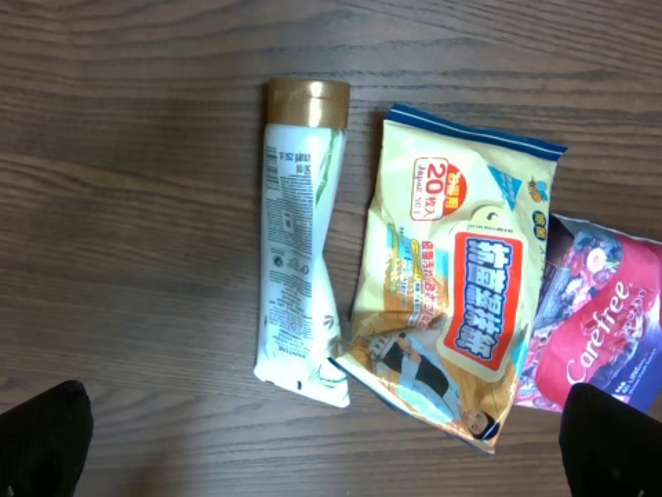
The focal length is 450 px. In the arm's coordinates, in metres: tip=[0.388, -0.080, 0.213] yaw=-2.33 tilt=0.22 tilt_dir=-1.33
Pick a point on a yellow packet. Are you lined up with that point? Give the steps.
Yellow packet: pixel (457, 222)
Where the gripper would land: (281, 225)
Offset right in the picture ≈ 0.108 m
Offset up in the picture ≈ 0.001 m
Picture right, in the arm's axes = (cos(yaw), sin(yaw)) = (cos(-2.33), sin(-2.33)) = (-0.688, -0.725)
Picture up, in the arm's axes = (-sin(yaw), cos(yaw)) = (0.725, -0.688)
Move = offset right * picture right + offset up * picture up = 0.108 * (-0.688, -0.725) + 0.001 * (0.725, -0.688) = (-0.074, -0.079) m
Target = tip + move = (0.388, -0.080) + (-0.074, -0.079) = (0.314, -0.159) m
Length of the move = sqrt((-0.074)^2 + (-0.079)^2) = 0.108 m
Lined up (within 0.02 m)? 0.108 >= 0.02, so no
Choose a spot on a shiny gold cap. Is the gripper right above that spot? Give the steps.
Shiny gold cap: pixel (306, 101)
Where the gripper would land: (281, 225)
Offset right in the picture ≈ 0.015 m
Offset up in the picture ≈ 0.070 m
Picture right, in the arm's axes = (cos(yaw), sin(yaw)) = (cos(-2.33), sin(-2.33)) = (-0.688, -0.725)
Picture up, in the arm's axes = (-sin(yaw), cos(yaw)) = (0.725, -0.688)
Move = offset right * picture right + offset up * picture up = 0.015 * (-0.688, -0.725) + 0.070 * (0.725, -0.688) = (0.040, -0.059) m
Target = tip + move = (0.388, -0.080) + (0.040, -0.059) = (0.428, -0.139) m
Length of the move = sqrt(0.040^2 + (-0.059)^2) = 0.071 m
Lined up (within 0.02 m)? 0.071 >= 0.02, so no
